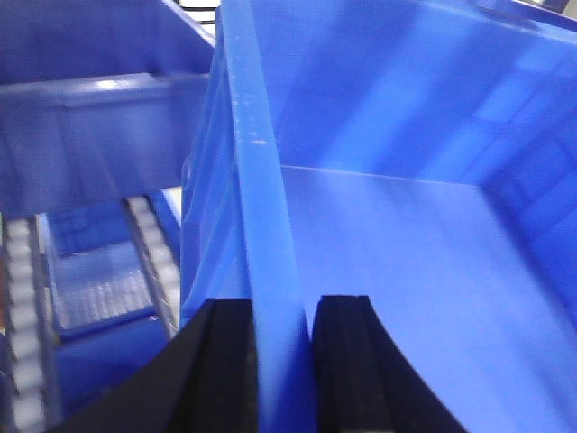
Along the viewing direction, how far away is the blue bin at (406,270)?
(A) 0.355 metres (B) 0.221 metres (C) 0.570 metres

A

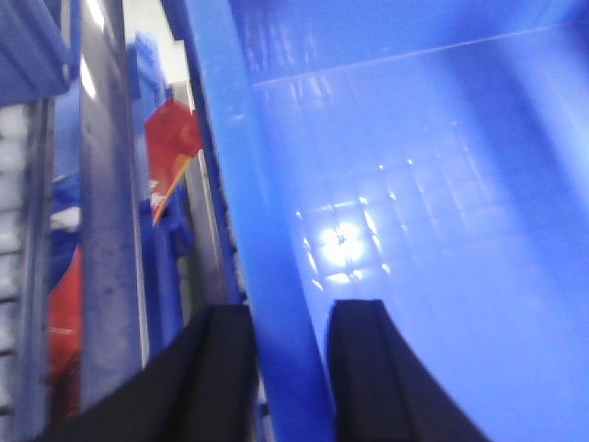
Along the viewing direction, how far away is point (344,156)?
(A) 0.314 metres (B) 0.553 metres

A

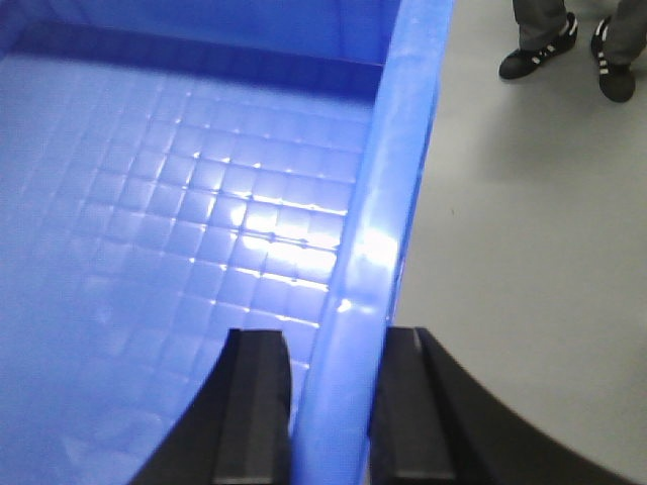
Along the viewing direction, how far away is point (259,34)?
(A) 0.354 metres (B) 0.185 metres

A

